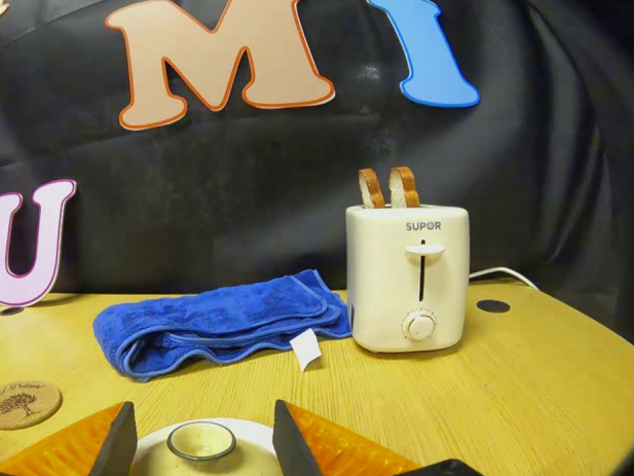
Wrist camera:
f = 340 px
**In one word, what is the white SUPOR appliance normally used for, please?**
Toasting

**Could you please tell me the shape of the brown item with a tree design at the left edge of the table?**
Round and flat

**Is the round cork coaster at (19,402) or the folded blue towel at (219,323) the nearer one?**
The round cork coaster

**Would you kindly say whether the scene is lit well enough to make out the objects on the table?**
Yes, the scene is lit well enough to see the objects on the table clearly.

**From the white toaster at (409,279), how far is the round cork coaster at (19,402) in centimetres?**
42.0 centimeters

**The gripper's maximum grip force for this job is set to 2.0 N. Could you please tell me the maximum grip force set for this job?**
The maximum grip force is set to 2.0 N.

